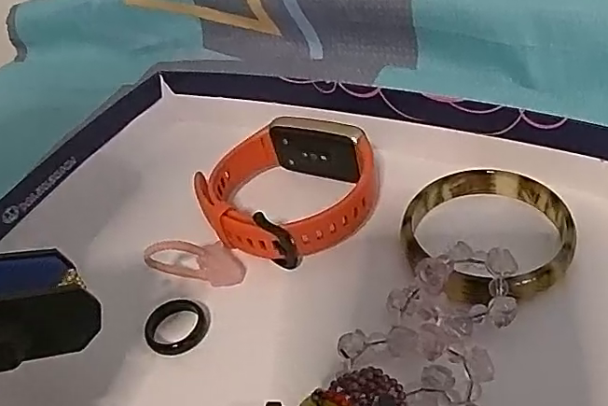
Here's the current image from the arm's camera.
What's the grasp width for the orange watch? Use m.
=> 0.066 meters wide.
